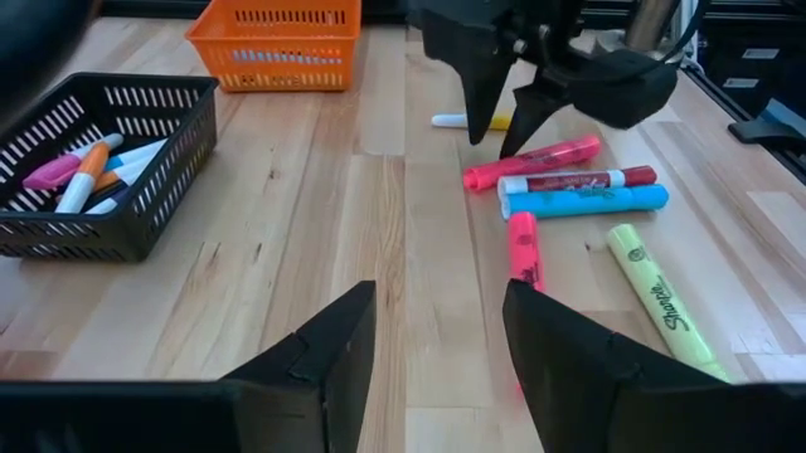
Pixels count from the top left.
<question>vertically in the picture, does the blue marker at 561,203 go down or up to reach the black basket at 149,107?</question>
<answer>up</answer>
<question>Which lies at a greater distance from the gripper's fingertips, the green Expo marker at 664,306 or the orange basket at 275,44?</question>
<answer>orange basket</answer>
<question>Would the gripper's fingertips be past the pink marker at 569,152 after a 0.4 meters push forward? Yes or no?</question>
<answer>yes</answer>
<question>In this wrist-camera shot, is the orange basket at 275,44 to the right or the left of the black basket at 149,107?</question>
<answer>right</answer>
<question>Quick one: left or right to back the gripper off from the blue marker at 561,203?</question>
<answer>left</answer>
